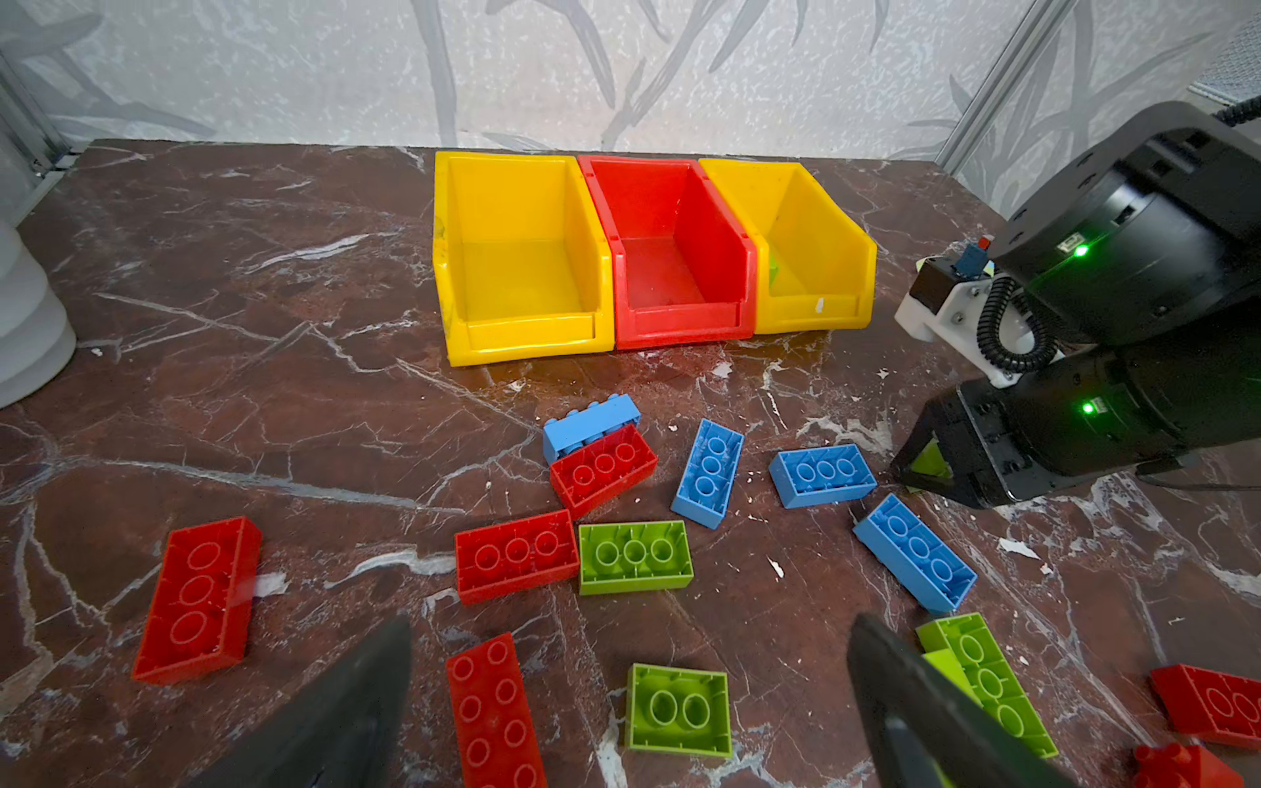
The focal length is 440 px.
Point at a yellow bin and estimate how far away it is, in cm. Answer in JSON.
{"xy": [523, 261], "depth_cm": 42.5}
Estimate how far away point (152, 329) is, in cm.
31.9
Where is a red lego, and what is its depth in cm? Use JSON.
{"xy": [203, 597], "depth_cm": 21.4}
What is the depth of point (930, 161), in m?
0.74
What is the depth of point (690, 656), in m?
0.25
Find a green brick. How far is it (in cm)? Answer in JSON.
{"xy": [637, 556], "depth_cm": 26.3}
